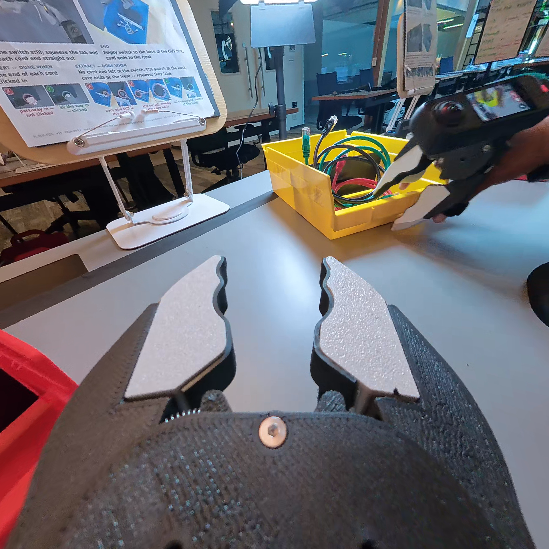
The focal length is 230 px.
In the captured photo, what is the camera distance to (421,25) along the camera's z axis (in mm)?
831

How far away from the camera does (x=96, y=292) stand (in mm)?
317

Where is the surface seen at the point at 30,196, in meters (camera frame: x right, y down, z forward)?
(-1.227, -0.394, 1.156)

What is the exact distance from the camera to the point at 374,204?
1.088 feet

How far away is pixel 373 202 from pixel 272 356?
0.263 m

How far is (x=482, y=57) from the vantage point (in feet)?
5.328

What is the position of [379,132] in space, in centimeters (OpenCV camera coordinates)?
(171.2, -231.3, 375.3)

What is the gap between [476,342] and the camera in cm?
21.0

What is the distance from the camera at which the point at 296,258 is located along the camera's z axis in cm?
33.7

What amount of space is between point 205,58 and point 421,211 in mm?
461

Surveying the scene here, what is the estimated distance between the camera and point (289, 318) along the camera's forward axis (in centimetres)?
25.1

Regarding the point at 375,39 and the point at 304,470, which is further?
the point at 375,39

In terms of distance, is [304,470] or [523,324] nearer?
[304,470]

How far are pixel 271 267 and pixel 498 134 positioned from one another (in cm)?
26.4

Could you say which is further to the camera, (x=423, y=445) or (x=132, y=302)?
(x=132, y=302)

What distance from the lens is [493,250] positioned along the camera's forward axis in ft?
1.012

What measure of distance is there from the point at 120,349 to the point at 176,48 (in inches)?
20.61
